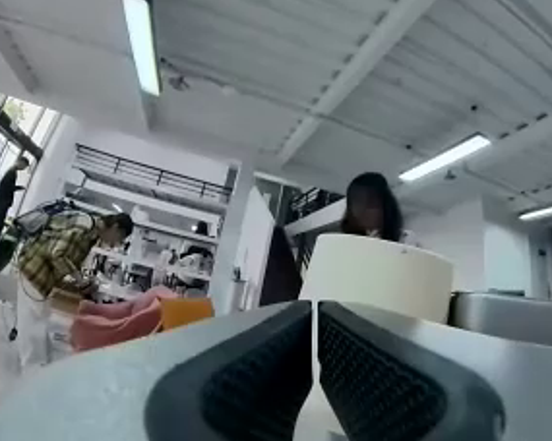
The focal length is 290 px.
What's the depth of the point at (514, 68) in this frame? Tell me briefly. 1.7 meters, roughly.
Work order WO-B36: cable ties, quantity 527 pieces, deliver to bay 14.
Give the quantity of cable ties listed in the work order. The work order lists 527 pieces of cable ties.
Which of the point at pixel (374, 277) or the point at (525, 165) is the shorter distance from the camera? Tell me briefly. That would be the point at pixel (374, 277).
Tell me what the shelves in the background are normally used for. Shelves are normally used for storing and holding items.
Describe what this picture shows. A tilted view past two dark gripper fingers shows a pale, round-sided object in front of them, with a dark-haired person behind it, someone in a plaid shirt bending over on the left, and shelves in a bright white room.
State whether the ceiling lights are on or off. Switched on.
